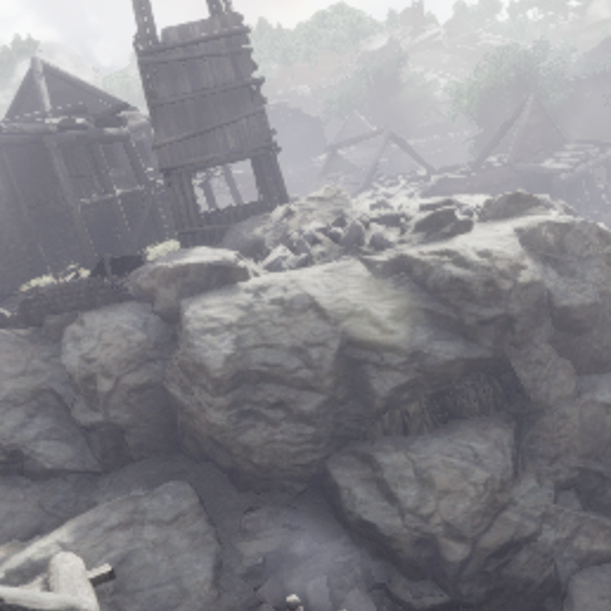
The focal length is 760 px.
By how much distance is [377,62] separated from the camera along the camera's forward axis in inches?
3228

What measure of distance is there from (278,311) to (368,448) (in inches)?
140

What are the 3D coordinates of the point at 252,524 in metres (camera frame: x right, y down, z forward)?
(-1.10, 4.64, 15.52)

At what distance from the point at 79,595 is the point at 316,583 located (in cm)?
805

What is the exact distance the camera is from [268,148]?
2538 cm

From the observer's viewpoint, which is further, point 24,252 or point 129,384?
point 24,252

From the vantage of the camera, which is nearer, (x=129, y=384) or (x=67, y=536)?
(x=67, y=536)

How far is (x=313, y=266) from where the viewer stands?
18.4 metres

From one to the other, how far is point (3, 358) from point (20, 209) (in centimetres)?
980

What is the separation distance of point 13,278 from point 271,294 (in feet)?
47.2

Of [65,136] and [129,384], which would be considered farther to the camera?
[65,136]

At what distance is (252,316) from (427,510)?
19.0 ft

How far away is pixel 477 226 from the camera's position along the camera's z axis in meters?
18.6

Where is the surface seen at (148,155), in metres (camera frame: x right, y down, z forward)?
(-7.06, -6.57, 36.50)

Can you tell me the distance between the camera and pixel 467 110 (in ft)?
182

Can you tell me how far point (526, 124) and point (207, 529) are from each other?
32.3m

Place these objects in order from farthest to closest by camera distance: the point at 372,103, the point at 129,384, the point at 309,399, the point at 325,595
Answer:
the point at 372,103, the point at 129,384, the point at 309,399, the point at 325,595

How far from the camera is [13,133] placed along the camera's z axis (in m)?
28.3

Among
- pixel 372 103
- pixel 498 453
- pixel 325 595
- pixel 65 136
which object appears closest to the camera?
pixel 325 595

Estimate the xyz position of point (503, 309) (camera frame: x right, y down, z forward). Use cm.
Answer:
(407, 13, 1542)

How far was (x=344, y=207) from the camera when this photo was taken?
22330mm

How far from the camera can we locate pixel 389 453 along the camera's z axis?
49.0 feet

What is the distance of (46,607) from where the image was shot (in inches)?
231
